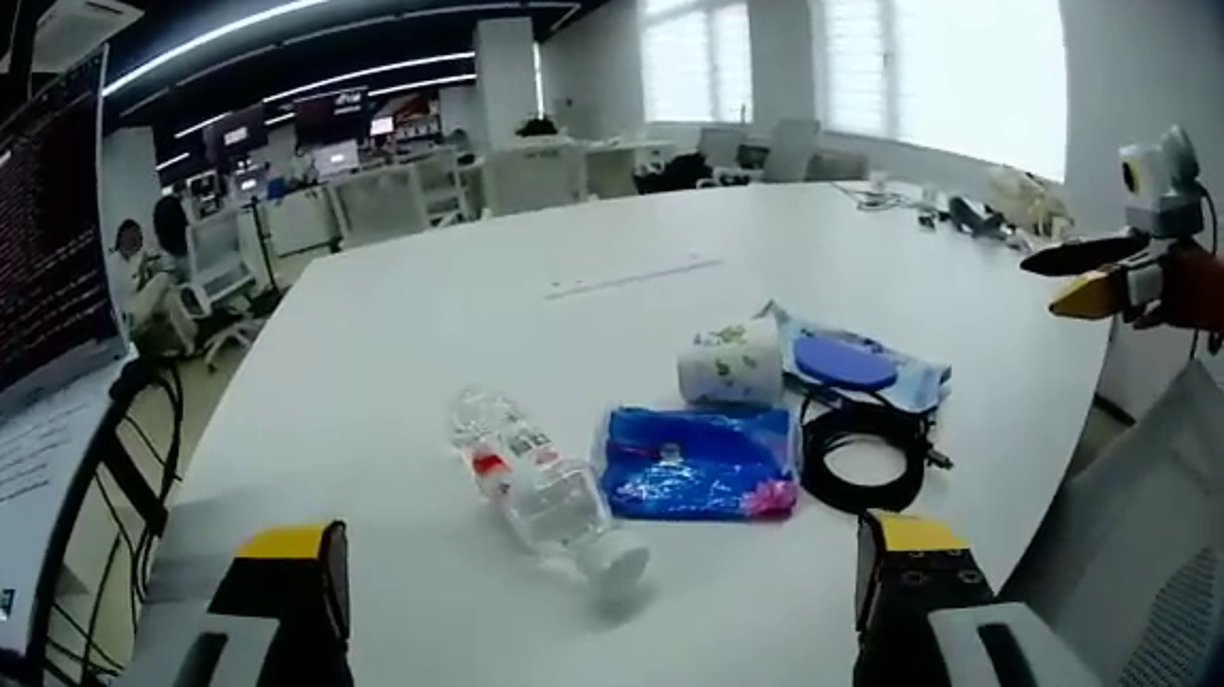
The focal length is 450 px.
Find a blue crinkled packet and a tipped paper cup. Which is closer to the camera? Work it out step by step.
Blue crinkled packet: pixel (697, 458), depth ≈ 29.5 cm
Tipped paper cup: pixel (731, 369), depth ≈ 33.0 cm
Depths: 29.5 < 33.0
Closer: blue crinkled packet
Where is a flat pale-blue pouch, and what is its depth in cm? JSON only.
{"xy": [858, 369], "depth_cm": 36.1}
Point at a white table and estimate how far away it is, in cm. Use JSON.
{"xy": [501, 320], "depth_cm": 54.8}
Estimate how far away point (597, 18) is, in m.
4.701
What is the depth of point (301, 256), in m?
4.343
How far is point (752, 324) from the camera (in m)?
0.341
